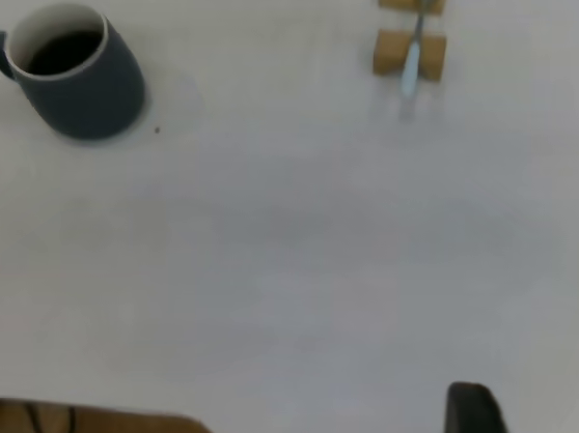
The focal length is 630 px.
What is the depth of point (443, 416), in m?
0.458
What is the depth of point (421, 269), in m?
0.499
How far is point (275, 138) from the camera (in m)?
0.546
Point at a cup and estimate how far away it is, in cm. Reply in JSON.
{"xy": [88, 88], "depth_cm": 49.2}
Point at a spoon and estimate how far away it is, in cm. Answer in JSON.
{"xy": [411, 65], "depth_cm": 54.1}
